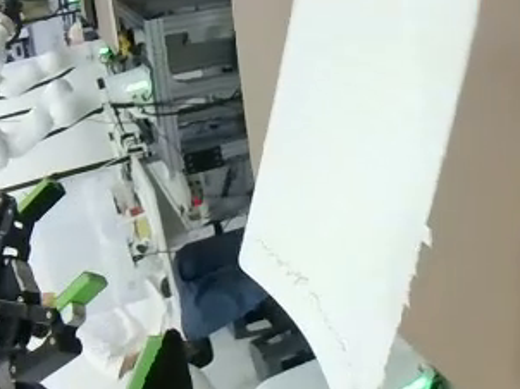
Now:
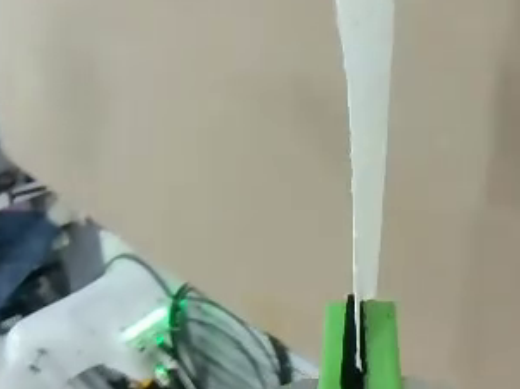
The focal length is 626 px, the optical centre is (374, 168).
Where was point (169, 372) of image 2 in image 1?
out of view
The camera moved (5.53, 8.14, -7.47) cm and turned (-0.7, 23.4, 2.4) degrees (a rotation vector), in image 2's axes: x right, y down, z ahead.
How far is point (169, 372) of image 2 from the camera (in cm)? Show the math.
In image 1: out of view, so can't triangulate
Estimated depth ≈ 87.7 cm
